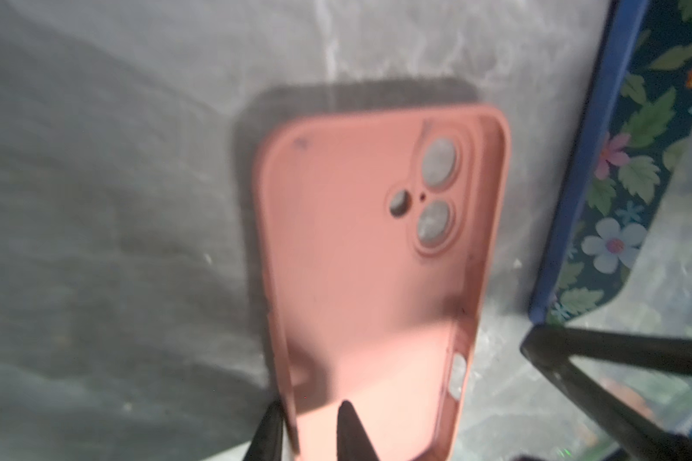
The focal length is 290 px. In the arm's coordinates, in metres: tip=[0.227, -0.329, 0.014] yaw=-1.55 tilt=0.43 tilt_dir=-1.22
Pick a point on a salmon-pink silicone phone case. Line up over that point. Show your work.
Salmon-pink silicone phone case: pixel (376, 297)
Spot straight below the gripper: (304, 409)
Offset right in the picture ≈ 0.026 m
Offset up in the picture ≈ 0.034 m
Picture right, in the arm's axes = (cos(yaw), sin(yaw)) = (cos(-1.55), sin(-1.55)) = (0.021, -1.000)
Picture up, in the arm's axes = (-sin(yaw), cos(yaw)) = (1.000, 0.021)
Move = offset right * picture right + offset up * picture up = 0.026 * (0.021, -1.000) + 0.034 * (1.000, 0.021) = (0.035, -0.025) m
Goal = tip + move = (0.227, -0.329) + (0.035, -0.025) = (0.262, -0.354) m
Distance to move = sqrt(0.035^2 + (-0.025)^2) = 0.043 m
Already lined up (within 0.02 m)? 0.043 >= 0.02, so no
